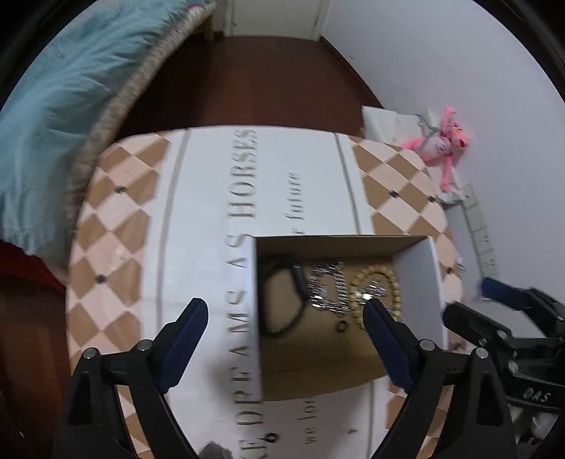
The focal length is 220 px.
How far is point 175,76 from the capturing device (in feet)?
3.166

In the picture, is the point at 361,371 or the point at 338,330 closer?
the point at 361,371

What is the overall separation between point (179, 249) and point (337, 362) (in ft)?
0.671

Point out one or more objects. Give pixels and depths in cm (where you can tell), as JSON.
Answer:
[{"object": "ring", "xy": [341, 324]}, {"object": "box", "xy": [417, 278], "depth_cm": 19.8}]

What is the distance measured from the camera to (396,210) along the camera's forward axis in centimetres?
27.3

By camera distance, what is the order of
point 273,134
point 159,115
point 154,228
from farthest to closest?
point 159,115 → point 273,134 → point 154,228

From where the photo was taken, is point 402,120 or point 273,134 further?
point 402,120

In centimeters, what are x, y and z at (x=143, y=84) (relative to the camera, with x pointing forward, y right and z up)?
(37.8, -37.9, 42.0)

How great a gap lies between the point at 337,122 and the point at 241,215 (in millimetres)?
989

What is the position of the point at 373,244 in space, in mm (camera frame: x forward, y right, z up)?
(191, 84, -4)

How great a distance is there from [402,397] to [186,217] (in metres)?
0.340

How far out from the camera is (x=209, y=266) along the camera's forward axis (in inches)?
8.32

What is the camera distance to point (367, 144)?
311 mm

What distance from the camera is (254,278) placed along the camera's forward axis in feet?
0.479

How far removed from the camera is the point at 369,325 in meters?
0.100

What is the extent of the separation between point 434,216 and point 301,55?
171.8 centimetres

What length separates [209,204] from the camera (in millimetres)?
234

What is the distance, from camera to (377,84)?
3.176 ft
